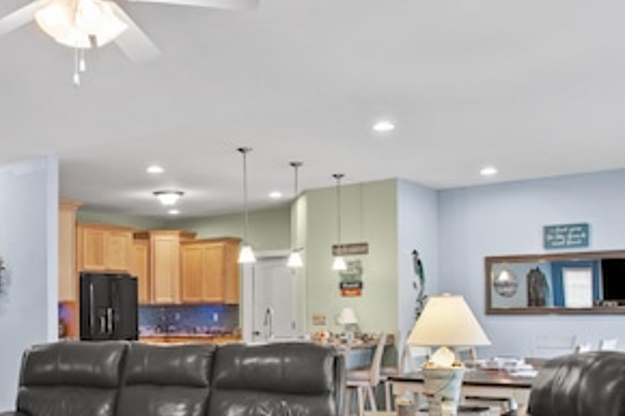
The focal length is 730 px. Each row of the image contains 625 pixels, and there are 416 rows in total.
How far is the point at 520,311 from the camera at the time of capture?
8619 mm

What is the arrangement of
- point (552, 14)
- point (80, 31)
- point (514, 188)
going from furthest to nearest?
point (514, 188), point (552, 14), point (80, 31)

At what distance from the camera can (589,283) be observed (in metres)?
8.28

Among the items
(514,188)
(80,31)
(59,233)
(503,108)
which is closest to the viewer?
(80,31)

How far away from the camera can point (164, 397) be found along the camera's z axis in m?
4.25

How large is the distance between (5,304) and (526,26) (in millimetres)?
5160

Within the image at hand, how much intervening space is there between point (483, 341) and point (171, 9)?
7.35 ft

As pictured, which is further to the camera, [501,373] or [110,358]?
[501,373]

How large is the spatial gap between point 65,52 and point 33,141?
2.15 metres

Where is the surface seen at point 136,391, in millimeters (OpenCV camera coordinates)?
(-1080, 1128, 4317)

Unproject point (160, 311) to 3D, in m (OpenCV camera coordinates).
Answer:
(-2.29, 1.55, 10.72)

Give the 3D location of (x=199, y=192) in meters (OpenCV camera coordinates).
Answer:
(-1.42, -0.18, 9.03)

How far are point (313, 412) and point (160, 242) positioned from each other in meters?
6.40

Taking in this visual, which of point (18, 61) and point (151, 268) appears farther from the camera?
point (151, 268)

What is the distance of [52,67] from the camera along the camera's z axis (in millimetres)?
4327

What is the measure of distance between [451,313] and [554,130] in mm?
3107

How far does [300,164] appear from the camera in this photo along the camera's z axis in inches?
291

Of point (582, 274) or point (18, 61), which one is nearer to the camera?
point (18, 61)

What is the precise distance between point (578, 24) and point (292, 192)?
529 centimetres

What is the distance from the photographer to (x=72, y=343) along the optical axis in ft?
15.1

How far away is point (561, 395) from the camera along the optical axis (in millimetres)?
3169

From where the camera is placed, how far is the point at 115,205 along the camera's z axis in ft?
32.5

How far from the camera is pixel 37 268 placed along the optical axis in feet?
21.1
